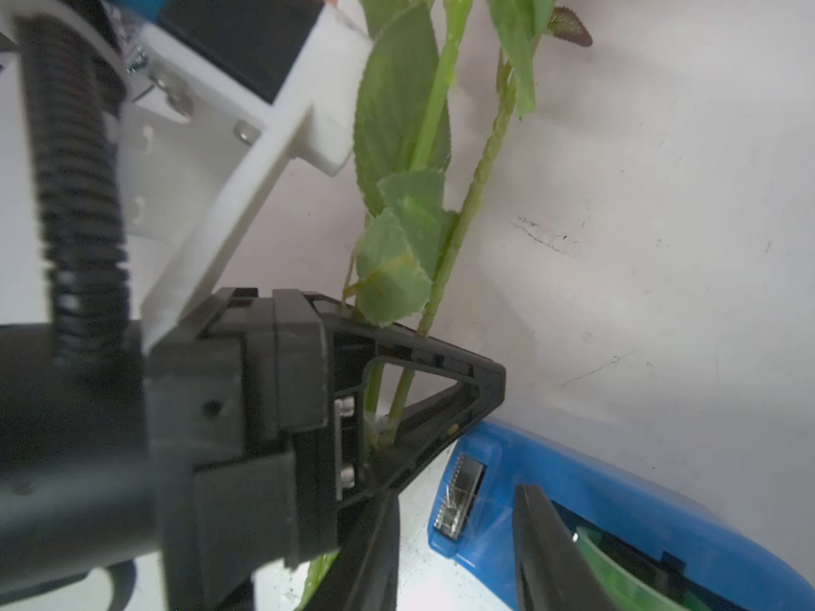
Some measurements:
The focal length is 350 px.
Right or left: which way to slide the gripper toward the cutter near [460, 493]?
right
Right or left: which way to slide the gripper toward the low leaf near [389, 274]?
left
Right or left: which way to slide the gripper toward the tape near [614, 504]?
right
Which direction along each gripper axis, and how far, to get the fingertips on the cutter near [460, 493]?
right by 12 mm, down by 35 mm, forward by 30 mm
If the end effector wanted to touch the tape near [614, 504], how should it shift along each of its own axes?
right by 61 mm, down by 23 mm, forward by 17 mm
